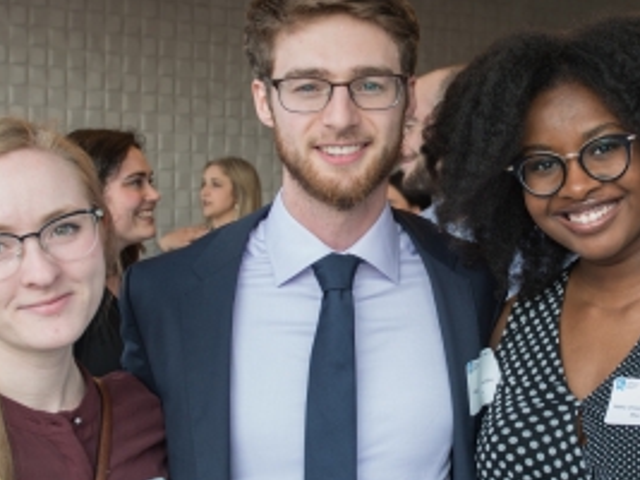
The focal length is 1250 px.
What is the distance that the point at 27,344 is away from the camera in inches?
61.7

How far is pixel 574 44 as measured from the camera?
5.89 ft

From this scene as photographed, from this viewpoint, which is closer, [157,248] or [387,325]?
[387,325]

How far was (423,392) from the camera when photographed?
185 cm

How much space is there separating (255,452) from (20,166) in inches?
20.6

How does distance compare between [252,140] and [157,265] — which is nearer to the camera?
[157,265]

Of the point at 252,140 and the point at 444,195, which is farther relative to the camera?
the point at 252,140

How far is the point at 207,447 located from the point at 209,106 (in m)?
5.56

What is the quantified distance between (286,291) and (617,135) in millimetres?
537

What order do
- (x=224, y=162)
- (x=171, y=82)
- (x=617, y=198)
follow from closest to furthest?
(x=617, y=198) → (x=224, y=162) → (x=171, y=82)

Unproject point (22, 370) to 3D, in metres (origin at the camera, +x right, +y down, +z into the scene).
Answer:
(-0.39, 0.17, 1.62)

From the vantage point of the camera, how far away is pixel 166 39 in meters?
7.03

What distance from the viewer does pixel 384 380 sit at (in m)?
1.85

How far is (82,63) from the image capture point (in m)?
6.76

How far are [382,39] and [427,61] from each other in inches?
243

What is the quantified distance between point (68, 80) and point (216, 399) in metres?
5.19

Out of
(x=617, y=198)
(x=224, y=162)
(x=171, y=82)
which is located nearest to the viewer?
(x=617, y=198)

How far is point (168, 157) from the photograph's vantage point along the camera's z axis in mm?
7071

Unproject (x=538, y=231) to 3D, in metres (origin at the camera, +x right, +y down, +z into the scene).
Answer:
(0.34, -0.01, 1.97)

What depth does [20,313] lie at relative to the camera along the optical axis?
5.15 ft

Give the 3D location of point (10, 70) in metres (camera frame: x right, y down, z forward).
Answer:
(-1.60, -0.87, 6.56)

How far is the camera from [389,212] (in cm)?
201

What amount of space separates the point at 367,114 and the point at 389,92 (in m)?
0.05
